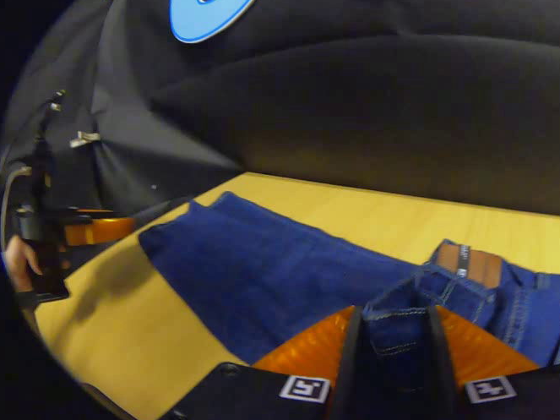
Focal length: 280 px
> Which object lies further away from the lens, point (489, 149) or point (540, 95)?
Point (489, 149)
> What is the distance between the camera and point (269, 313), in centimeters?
24.2 cm
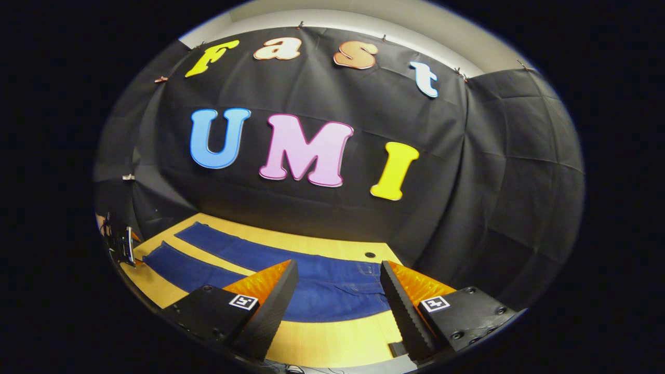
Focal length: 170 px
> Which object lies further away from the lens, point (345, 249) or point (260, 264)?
Point (345, 249)
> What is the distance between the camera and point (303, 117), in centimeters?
58.0 cm
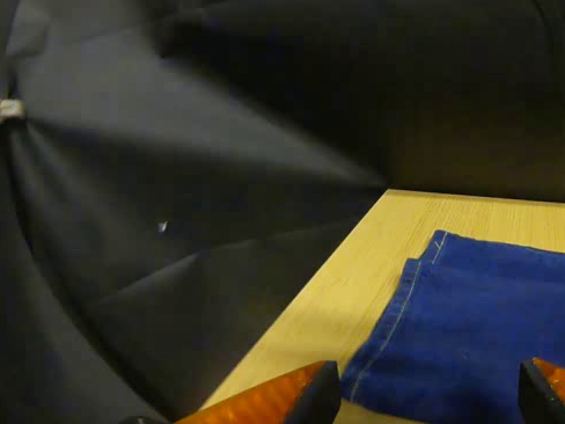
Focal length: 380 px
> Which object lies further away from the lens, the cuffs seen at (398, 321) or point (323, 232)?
Point (323, 232)
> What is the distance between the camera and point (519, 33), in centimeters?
22.3 cm
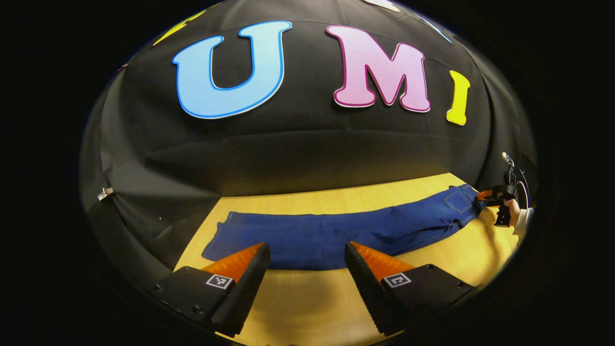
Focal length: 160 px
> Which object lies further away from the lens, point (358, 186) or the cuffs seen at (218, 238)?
Point (358, 186)
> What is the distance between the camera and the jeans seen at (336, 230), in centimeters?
35.9 cm
